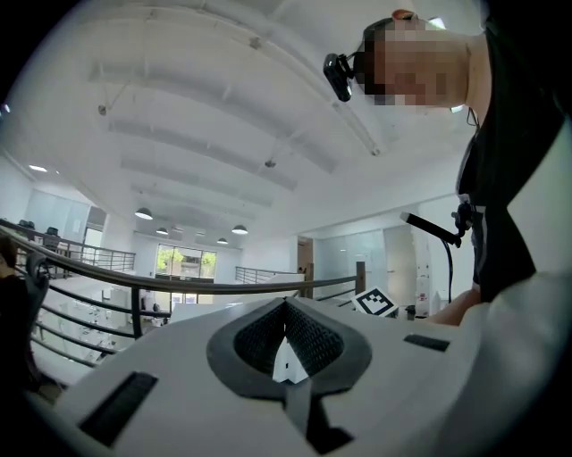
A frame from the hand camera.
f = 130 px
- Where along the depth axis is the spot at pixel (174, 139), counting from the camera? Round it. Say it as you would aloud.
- eight feet
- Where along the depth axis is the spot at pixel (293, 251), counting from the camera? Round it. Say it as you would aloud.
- fifteen feet
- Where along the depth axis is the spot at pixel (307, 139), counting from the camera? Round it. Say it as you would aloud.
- eight feet
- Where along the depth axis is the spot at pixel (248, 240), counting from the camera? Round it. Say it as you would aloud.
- twenty-one feet
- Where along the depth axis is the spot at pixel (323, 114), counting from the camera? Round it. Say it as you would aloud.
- six feet
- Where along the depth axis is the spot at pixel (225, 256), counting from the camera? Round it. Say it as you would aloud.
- twenty-one feet
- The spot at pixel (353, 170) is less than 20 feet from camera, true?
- yep
